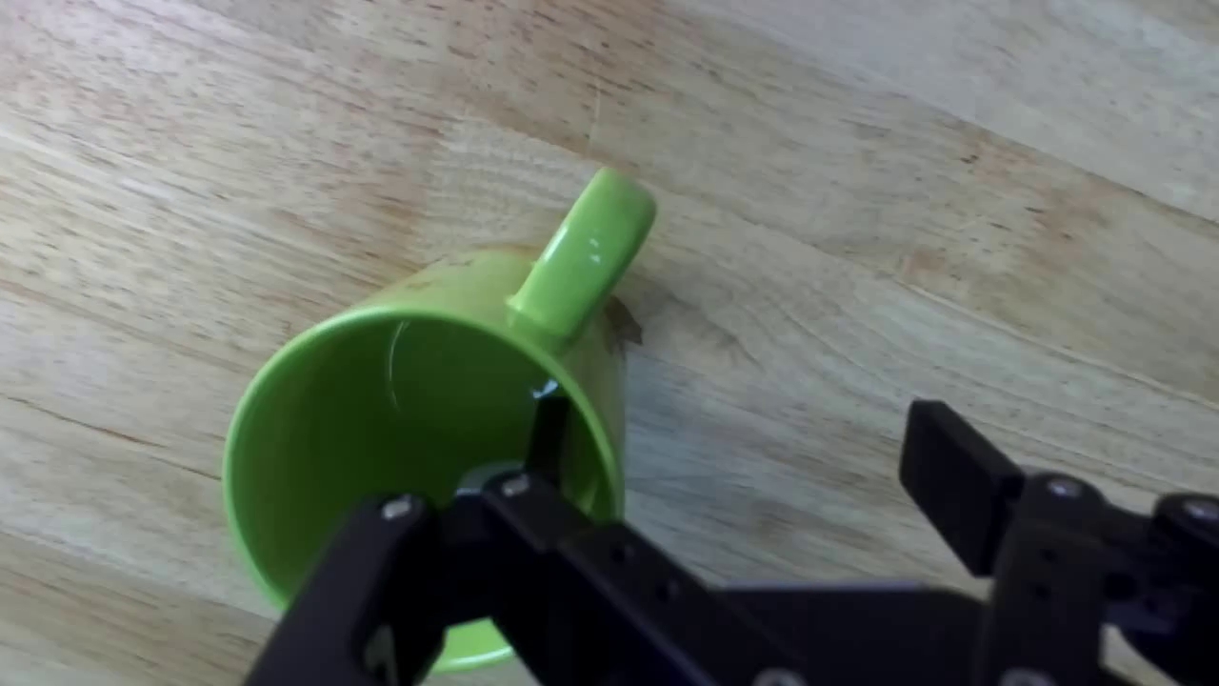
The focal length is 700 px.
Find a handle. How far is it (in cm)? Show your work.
Position in the image: (586, 258)
Endpoints: (554, 234), (619, 279)
Size in pixels = √((619 - 554)² + (279 - 234)²) = 79 px
Actual size ≈ 1.7 cm
Distance = focal length × actual size / size in pixels = 700 × 1.7 / 79 = 15.1 cm
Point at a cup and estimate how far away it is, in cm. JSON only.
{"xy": [387, 406], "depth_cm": 23.4}
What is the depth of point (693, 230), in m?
0.227
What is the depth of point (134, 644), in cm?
27.5
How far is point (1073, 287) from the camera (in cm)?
22.9
